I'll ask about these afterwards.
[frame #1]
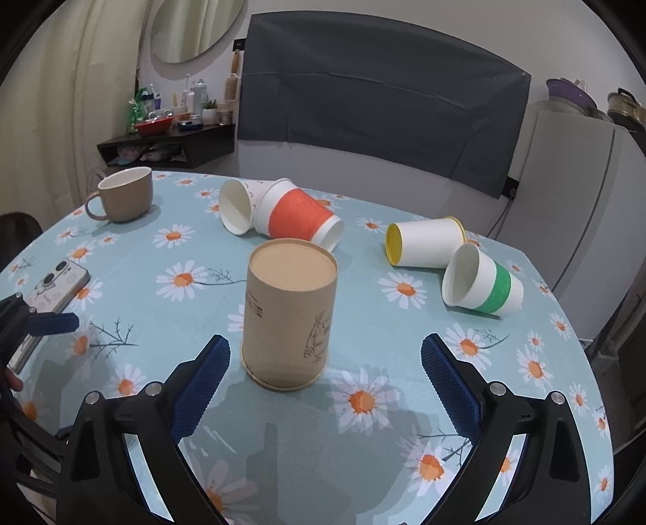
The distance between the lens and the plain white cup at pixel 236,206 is 30.0 centimeters.
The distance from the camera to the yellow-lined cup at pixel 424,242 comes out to 27.6 centimeters.
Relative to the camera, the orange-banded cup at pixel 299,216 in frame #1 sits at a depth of 26.5 centimeters.
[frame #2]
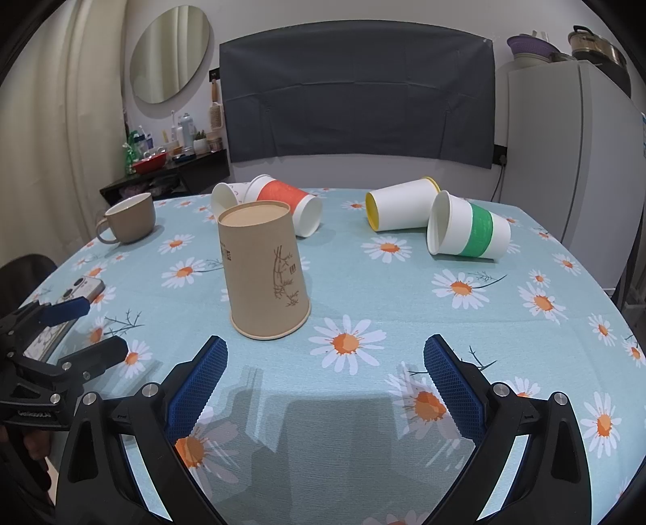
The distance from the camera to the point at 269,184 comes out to 30.4 centimeters.
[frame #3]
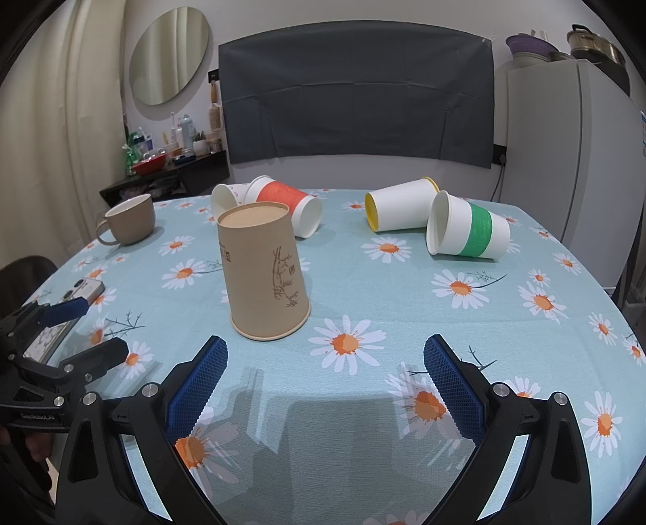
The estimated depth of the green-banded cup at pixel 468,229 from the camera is 22.4 centimeters.
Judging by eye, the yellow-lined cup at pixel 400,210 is 29.2 centimeters from the camera.
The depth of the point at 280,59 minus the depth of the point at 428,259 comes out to 46.4 centimeters.
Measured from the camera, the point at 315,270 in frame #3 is 25.5 centimeters away.
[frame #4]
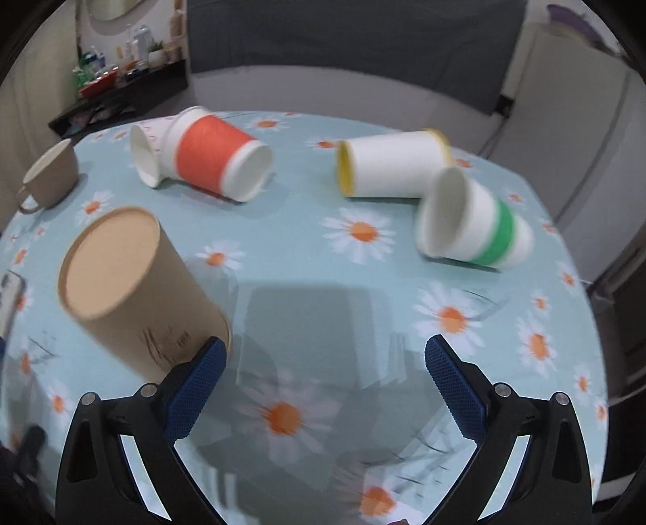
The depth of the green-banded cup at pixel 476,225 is 14.1 centimeters.
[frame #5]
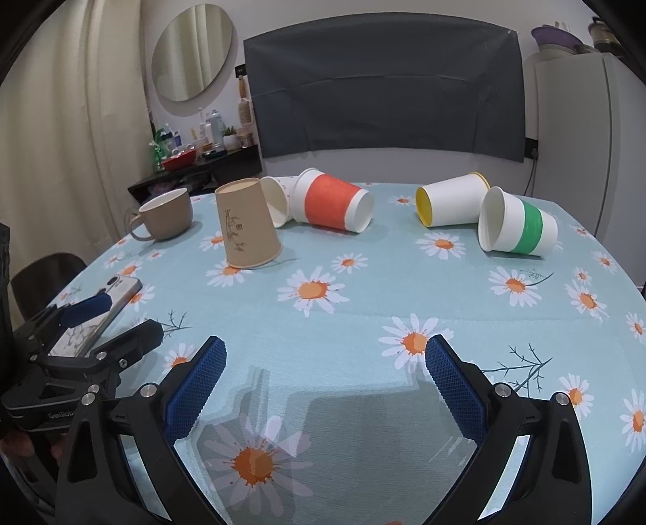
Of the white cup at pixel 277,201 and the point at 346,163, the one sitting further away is the point at 346,163.
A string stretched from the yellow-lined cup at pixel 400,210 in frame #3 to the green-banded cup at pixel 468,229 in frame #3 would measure 9.3 centimeters.
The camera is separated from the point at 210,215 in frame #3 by 42.4 centimeters.
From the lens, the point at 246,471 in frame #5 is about 9.7 centimeters away.
